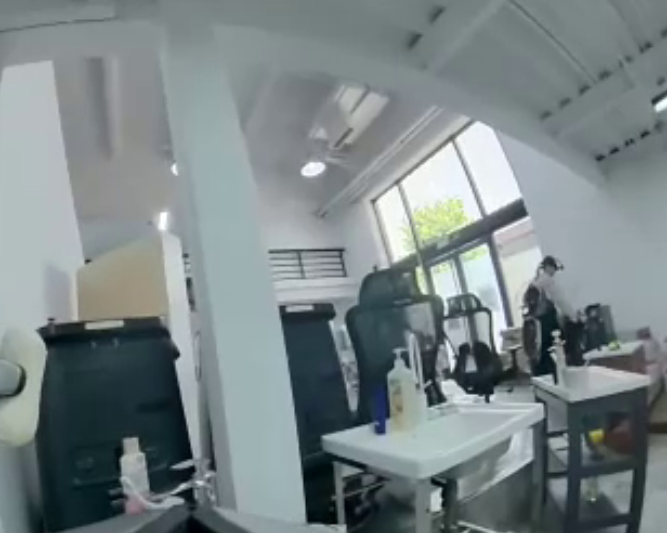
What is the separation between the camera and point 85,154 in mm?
5106

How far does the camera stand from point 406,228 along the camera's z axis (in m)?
7.388

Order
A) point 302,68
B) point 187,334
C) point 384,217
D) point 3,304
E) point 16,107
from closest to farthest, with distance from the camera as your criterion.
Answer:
1. point 3,304
2. point 16,107
3. point 302,68
4. point 187,334
5. point 384,217

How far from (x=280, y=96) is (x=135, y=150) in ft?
9.396

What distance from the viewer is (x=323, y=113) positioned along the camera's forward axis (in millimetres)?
6354

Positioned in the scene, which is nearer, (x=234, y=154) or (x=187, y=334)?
(x=234, y=154)

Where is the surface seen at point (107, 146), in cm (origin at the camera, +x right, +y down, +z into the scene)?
(-396.6, -255.1, 526.0)

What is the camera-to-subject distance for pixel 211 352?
87.2cm

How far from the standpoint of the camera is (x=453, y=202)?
6474 millimetres

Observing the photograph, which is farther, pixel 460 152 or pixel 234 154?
pixel 460 152

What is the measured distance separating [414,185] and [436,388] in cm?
608.3

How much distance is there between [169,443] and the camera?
0.892 meters

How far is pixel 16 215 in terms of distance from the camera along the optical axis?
3.508ft

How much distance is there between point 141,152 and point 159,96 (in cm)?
135.6

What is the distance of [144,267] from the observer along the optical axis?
2.076 meters

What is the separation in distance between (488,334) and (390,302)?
165.7cm

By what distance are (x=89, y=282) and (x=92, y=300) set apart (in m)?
0.161

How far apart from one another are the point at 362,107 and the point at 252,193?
5.919 metres

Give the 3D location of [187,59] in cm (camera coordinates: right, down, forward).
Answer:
(-48.3, -83.7, 115.8)

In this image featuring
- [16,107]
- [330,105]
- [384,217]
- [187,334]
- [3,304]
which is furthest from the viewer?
[384,217]

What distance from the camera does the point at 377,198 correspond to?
812.2 cm

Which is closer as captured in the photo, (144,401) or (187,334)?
(144,401)

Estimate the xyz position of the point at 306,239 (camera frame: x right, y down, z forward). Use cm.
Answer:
(-56.1, -58.3, 734.8)
